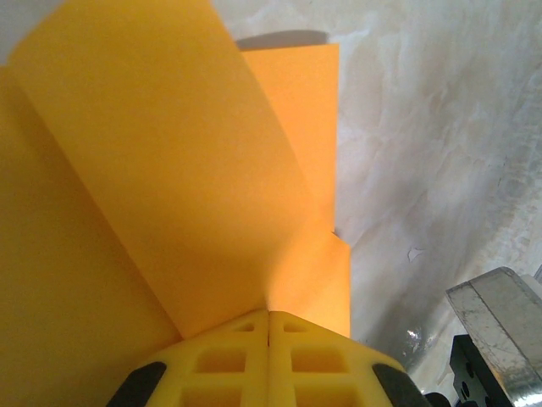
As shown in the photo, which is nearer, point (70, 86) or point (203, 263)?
point (70, 86)

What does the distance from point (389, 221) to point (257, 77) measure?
83 mm

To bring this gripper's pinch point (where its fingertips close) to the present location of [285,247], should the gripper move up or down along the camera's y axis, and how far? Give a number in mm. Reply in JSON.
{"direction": "up", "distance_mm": 23}

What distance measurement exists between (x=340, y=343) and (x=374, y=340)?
90mm

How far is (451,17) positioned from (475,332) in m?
0.110

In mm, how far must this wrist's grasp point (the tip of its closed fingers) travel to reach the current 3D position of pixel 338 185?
46

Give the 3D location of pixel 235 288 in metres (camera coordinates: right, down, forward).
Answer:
(-0.007, 0.020, 0.082)

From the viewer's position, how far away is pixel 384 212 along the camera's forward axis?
12.4cm

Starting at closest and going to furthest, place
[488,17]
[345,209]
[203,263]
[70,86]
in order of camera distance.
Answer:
[70,86]
[203,263]
[345,209]
[488,17]

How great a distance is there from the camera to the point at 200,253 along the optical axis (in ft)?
0.239

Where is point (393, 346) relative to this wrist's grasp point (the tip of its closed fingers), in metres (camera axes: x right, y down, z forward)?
(0.064, 0.036, 0.073)

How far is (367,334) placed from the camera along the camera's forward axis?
14.3 centimetres

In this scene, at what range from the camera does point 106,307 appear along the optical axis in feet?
0.204

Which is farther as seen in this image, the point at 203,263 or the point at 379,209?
the point at 379,209

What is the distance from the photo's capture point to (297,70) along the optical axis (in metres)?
0.078

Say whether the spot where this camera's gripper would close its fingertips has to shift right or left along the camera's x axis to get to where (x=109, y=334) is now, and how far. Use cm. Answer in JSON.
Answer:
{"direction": "left", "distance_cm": 3.1}

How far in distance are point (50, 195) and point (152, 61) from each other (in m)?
0.027

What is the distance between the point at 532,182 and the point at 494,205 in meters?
0.099

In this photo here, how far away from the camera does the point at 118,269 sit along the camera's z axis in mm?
62

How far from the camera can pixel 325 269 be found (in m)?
0.105

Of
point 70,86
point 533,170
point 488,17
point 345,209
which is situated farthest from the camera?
point 533,170

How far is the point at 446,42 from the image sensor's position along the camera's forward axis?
0.123 m

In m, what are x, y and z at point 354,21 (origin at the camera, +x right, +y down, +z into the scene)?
(0.023, -0.048, 0.087)

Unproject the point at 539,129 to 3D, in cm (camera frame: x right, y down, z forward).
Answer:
(21.3, -6.0, 25.6)

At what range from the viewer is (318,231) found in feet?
0.323

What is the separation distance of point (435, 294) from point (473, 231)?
0.051 m

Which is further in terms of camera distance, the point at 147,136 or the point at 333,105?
the point at 333,105
